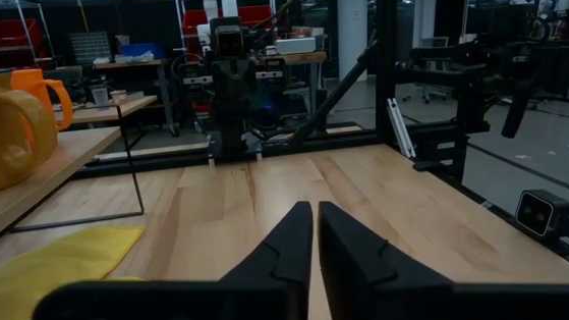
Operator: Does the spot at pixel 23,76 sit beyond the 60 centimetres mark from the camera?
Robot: nope
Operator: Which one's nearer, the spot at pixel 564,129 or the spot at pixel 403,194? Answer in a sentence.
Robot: Depth-wise, of the spot at pixel 564,129 and the spot at pixel 403,194, the nearer is the spot at pixel 403,194.
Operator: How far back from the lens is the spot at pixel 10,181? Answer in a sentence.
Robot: From where the picture was taken, the spot at pixel 10,181 is about 28.8 centimetres away.
